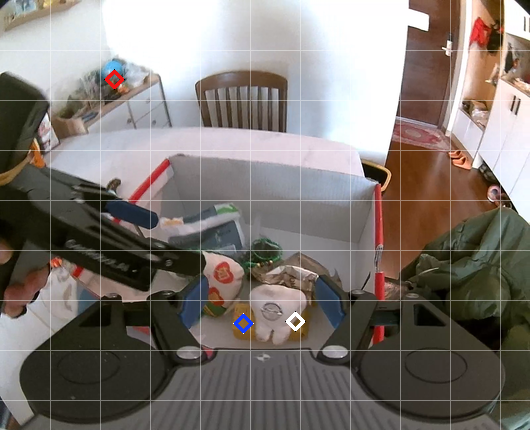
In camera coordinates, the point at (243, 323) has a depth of 231 mm.
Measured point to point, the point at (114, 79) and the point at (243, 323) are 1415 mm apart.
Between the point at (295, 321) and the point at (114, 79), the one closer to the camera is the point at (295, 321).
